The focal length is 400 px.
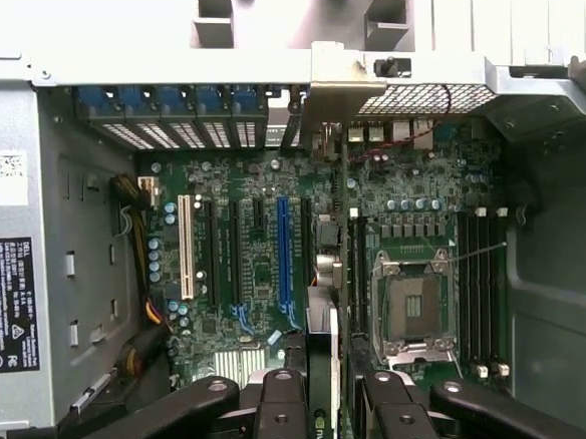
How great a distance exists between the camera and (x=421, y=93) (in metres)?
0.271

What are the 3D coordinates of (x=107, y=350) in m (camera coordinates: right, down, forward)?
(-0.123, 0.087, 0.262)

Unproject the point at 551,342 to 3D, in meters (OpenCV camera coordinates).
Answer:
(0.211, 0.100, 0.312)

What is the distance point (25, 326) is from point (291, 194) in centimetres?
21.6

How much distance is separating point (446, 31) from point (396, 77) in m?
0.230

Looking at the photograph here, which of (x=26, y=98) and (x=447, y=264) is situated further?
(x=447, y=264)

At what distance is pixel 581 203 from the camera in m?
0.278

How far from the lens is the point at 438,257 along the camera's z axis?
35.8 centimetres

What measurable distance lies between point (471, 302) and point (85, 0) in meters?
0.438

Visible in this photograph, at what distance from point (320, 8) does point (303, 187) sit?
169 mm

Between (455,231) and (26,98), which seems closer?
(26,98)

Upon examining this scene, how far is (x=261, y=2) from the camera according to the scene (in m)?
0.362

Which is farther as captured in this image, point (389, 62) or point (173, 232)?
point (173, 232)

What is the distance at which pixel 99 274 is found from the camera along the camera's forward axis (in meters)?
0.257

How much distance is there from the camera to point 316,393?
13.0cm

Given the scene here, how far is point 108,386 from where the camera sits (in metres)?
0.246

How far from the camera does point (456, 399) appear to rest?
0.093 metres
